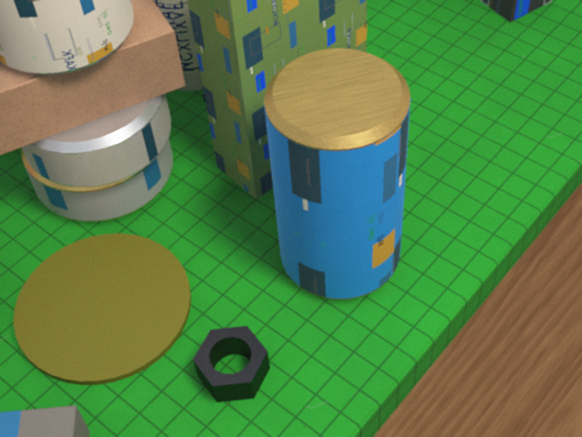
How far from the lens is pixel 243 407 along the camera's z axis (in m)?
0.430

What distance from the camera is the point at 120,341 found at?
453 millimetres

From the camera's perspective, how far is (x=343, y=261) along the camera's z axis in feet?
1.430

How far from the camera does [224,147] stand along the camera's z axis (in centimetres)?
50.7

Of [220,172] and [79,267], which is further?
[220,172]

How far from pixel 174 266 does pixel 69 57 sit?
12.8cm

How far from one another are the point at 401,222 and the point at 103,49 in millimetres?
172

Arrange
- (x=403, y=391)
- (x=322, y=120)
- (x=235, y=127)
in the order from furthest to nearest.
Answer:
1. (x=235, y=127)
2. (x=403, y=391)
3. (x=322, y=120)

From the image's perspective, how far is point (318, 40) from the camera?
1.540 ft

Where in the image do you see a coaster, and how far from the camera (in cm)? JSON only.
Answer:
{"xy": [102, 309], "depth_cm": 46.7}

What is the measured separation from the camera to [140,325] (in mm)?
459

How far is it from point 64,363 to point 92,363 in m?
0.015

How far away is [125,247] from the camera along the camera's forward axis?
493mm

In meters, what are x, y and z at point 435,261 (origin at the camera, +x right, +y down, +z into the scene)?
(0.079, 0.024, 0.479)

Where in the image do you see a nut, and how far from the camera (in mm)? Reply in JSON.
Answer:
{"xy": [224, 348], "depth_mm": 442}

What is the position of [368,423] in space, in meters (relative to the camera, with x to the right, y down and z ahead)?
(0.038, 0.100, 0.427)

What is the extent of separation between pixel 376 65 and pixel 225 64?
0.280 ft

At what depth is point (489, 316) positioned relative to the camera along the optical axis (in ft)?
4.220

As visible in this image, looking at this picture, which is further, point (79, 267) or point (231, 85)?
point (79, 267)
